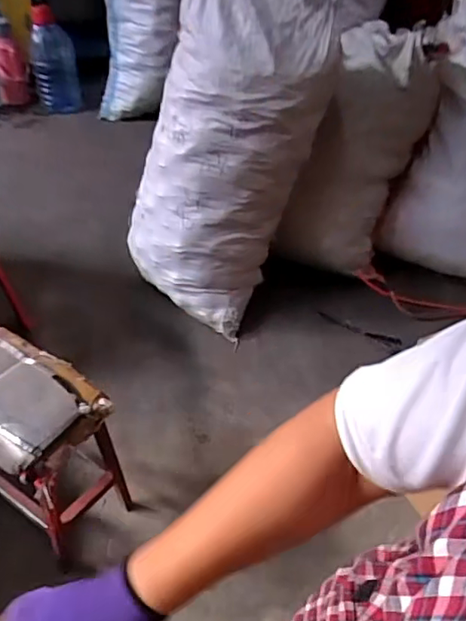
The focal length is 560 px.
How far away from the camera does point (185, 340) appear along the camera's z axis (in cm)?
204.7

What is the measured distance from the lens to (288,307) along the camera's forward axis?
2078 mm

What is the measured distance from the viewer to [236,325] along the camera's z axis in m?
1.981

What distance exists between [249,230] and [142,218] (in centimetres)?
37.6

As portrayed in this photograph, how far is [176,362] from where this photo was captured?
6.002ft

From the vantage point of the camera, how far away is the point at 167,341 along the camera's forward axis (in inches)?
81.61

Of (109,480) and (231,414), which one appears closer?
(109,480)

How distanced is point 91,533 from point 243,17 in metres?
1.432

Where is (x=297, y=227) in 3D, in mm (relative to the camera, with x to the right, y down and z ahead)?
(213, -268, 1979)

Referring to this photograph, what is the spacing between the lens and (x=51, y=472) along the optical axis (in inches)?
42.23

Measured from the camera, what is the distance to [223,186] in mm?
1780

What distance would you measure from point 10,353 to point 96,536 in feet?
1.795

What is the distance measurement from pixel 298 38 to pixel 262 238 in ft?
1.869

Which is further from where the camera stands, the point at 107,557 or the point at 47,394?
the point at 107,557

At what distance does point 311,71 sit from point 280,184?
0.329 m

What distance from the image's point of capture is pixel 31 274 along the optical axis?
203.8cm

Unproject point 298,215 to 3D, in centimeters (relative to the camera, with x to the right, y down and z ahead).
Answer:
(21.4, -30.3, 194.9)

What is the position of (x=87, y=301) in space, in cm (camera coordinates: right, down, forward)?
(-53.5, -2.2, 206.4)

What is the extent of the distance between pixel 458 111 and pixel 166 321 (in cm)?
119.6

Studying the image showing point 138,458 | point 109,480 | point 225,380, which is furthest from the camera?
point 225,380

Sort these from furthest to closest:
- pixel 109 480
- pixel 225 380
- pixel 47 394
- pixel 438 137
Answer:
pixel 438 137, pixel 225 380, pixel 109 480, pixel 47 394

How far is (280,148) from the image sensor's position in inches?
68.59
